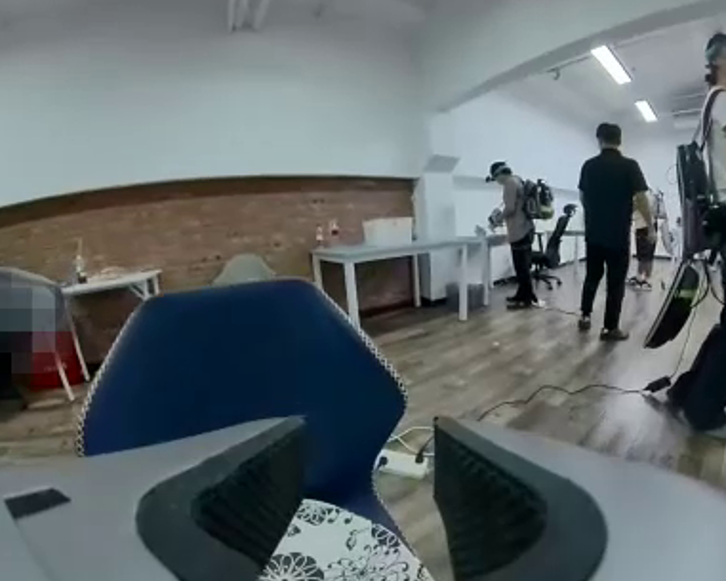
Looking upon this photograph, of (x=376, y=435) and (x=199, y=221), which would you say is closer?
(x=376, y=435)

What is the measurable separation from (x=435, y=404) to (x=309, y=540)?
1.18m

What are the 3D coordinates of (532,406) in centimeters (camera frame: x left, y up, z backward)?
(-82.9, -58.0, -124.6)

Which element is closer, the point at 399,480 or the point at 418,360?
the point at 399,480

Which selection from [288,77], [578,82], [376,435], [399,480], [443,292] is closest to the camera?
[376,435]

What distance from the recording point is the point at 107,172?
163.8cm

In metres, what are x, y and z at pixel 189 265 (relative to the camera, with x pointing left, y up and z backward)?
(1.425, 0.192, -2.151)

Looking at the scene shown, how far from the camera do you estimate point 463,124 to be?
3.12 m

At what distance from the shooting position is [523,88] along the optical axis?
3484mm

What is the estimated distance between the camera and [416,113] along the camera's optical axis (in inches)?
107.59

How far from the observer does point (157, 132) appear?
5.745ft

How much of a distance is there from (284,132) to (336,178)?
2.120ft

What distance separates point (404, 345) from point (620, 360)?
1507 mm

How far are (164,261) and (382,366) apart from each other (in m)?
2.34

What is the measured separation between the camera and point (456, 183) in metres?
3.30

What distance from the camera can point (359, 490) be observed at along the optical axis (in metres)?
0.43

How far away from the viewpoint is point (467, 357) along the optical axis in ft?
6.20

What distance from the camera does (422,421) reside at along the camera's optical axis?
128.4 cm

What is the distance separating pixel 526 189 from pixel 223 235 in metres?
2.85

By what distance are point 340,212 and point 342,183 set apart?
281 mm

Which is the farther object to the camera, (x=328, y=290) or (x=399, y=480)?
(x=328, y=290)

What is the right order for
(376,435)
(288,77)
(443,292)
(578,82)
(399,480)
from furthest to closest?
(578,82)
(443,292)
(288,77)
(399,480)
(376,435)

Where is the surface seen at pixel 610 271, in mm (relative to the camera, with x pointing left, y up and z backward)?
(-1811, 119, -1712)
